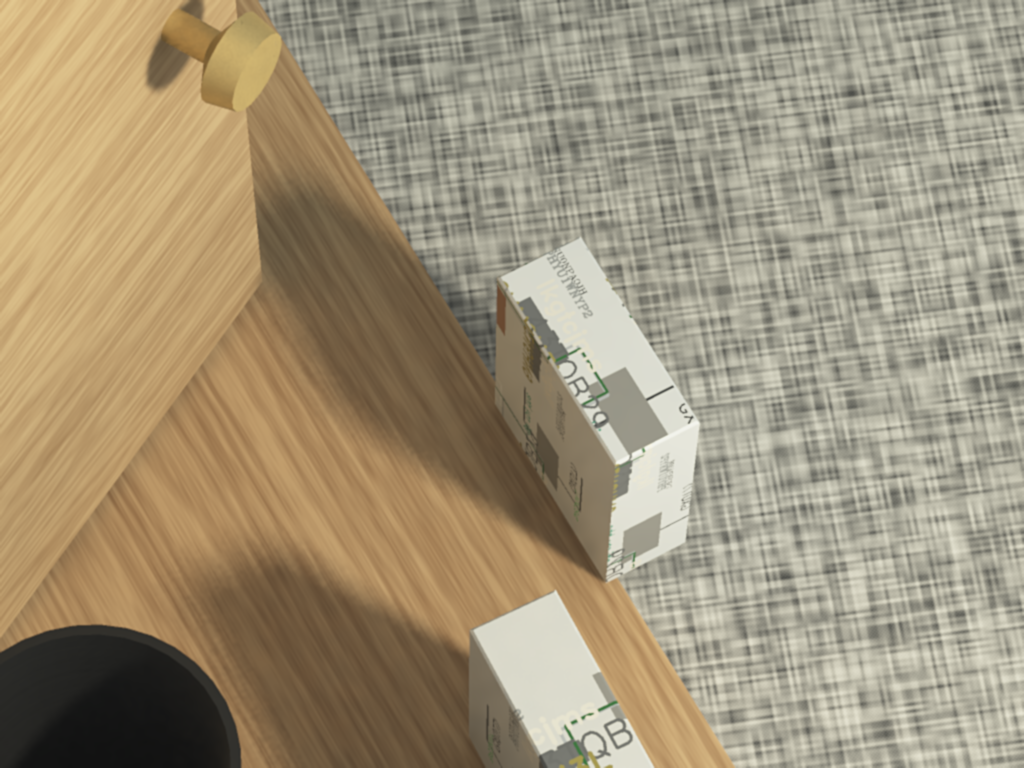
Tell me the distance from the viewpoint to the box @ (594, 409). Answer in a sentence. Looking through the camera, the box @ (594, 409) is about 121 cm away.
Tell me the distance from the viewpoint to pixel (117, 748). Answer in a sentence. Looking through the camera, pixel (117, 748) is about 121 cm away.
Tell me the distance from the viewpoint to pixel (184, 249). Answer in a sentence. Looking through the camera, pixel (184, 249) is about 123 cm away.
